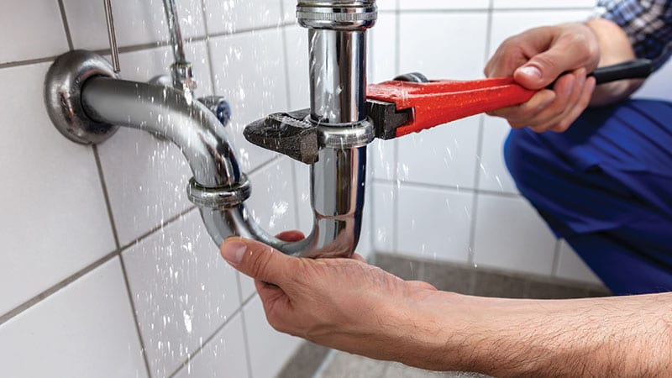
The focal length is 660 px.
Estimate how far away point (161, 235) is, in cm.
56.6
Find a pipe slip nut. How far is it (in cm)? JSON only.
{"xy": [219, 194], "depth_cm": 47.5}
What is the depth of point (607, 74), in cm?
70.4
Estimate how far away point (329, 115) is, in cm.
44.7
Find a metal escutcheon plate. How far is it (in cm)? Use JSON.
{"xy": [70, 96], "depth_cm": 45.3}
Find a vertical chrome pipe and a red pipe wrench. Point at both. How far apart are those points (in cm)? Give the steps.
Vertical chrome pipe: at (338, 76), depth ≈ 43.9 cm
Red pipe wrench: at (459, 99), depth ≈ 52.5 cm
Offset across the image ≈ 9.8 cm
Depth offset = 52.5 - 43.9 = 8.6 cm
Distance = sqrt(offset across the image^2 + depth offset^2) = sqrt(9.8^2 + 8.6^2) = 13.0 cm
